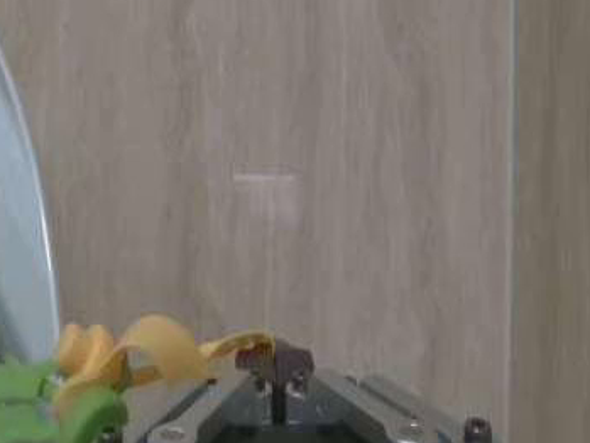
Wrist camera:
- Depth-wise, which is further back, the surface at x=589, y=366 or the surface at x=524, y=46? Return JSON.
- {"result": "surface at x=524, y=46"}
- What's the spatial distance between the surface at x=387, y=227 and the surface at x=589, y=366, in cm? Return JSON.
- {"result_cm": 18.8}
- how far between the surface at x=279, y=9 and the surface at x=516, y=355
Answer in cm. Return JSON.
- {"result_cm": 33.0}
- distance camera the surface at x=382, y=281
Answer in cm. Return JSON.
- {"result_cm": 53.7}
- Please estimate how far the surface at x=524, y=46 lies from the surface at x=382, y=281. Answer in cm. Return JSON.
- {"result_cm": 21.2}
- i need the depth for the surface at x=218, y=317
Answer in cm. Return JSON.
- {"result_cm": 51.5}
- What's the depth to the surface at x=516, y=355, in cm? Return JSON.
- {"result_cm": 52.5}
